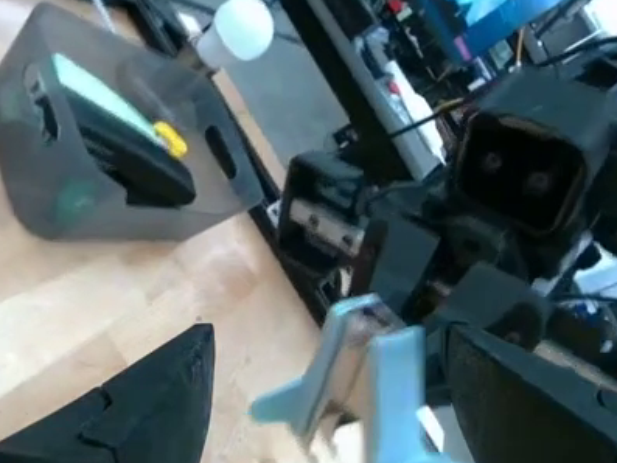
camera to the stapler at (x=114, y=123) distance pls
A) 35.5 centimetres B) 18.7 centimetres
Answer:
A)
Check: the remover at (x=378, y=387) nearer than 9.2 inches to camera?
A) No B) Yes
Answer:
B)
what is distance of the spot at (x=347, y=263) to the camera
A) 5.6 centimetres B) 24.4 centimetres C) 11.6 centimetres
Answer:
B)
